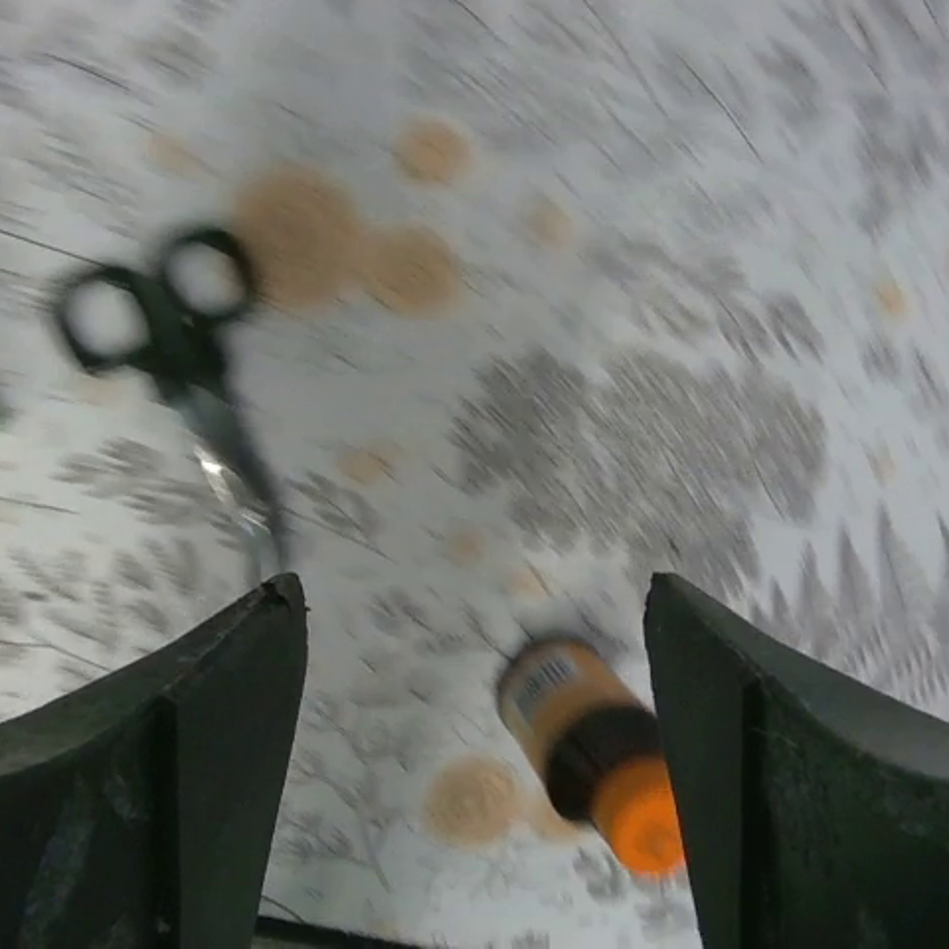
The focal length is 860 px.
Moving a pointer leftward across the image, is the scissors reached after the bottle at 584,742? yes
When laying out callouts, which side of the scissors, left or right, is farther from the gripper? left
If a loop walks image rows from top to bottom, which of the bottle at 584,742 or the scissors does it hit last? the bottle
